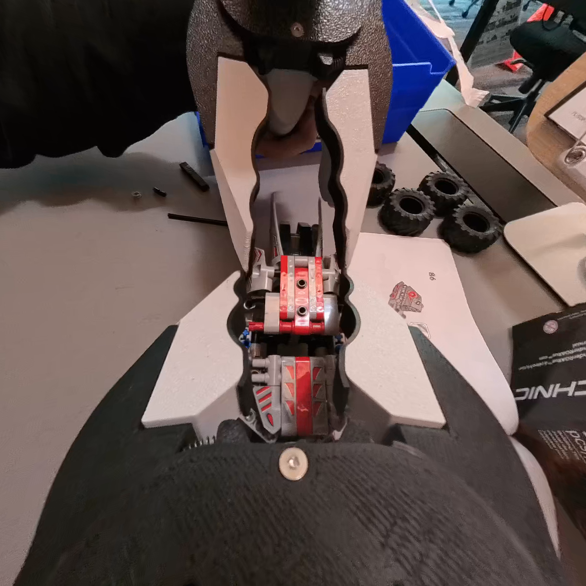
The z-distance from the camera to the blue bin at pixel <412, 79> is 27.9 centimeters.
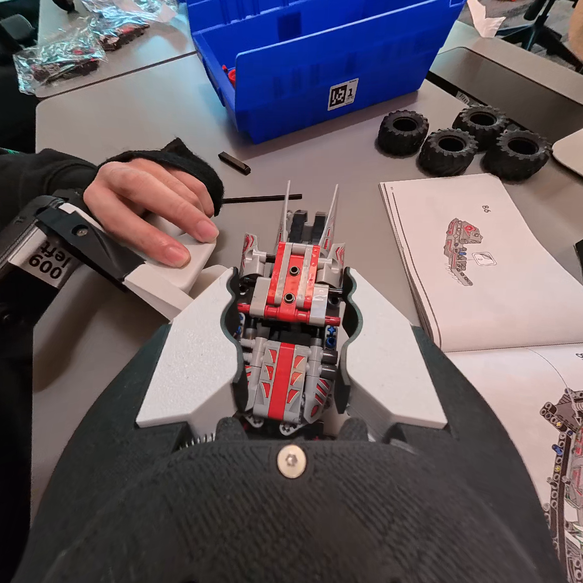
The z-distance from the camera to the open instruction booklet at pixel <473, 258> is 23.0 centimeters.
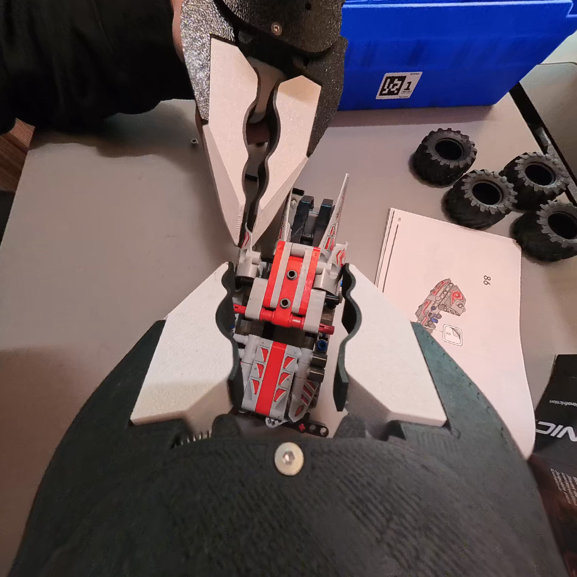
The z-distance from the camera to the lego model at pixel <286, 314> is 13.0 centimeters.
